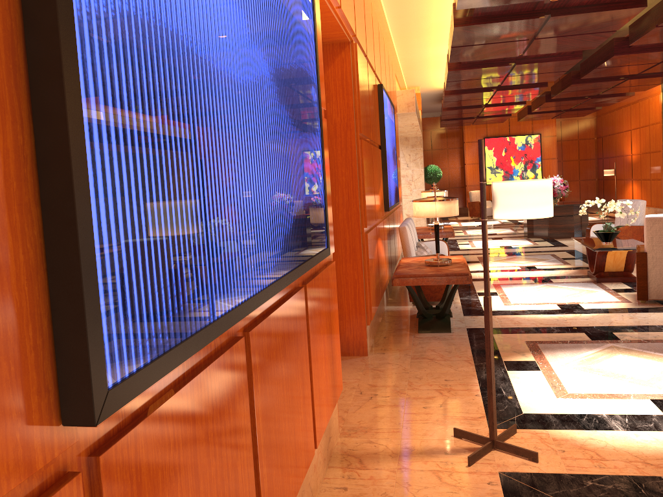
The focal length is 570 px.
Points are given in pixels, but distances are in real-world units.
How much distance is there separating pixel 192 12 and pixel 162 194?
0.46 metres

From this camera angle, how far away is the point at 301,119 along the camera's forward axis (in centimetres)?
235

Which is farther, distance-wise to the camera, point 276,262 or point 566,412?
point 566,412

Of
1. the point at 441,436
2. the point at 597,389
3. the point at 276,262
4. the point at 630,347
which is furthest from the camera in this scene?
the point at 630,347

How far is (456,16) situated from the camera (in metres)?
6.92

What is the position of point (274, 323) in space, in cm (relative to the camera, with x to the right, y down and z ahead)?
(-20, 34, 201)

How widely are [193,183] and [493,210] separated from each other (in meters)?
2.08

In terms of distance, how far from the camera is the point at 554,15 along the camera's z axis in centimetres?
673

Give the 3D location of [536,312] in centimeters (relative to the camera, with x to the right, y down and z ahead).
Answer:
(217, 92, 607)

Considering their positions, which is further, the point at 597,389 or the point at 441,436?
the point at 597,389

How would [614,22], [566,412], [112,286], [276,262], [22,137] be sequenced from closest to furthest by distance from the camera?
[22,137] < [112,286] < [276,262] < [566,412] < [614,22]

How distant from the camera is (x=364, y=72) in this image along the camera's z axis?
5.22 m

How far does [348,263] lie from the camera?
15.9ft

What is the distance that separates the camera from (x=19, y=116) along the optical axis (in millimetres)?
810

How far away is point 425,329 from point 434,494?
2.89m

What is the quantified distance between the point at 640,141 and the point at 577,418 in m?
16.8

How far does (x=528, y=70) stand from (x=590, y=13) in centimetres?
354

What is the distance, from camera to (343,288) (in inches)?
192

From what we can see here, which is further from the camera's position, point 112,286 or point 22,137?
point 112,286

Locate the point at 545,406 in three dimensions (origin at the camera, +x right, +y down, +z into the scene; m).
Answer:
(1.35, 1.14, 3.62)

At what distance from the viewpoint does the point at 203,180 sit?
1318mm

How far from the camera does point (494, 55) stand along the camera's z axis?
8.73m

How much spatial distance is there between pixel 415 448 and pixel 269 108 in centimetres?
215
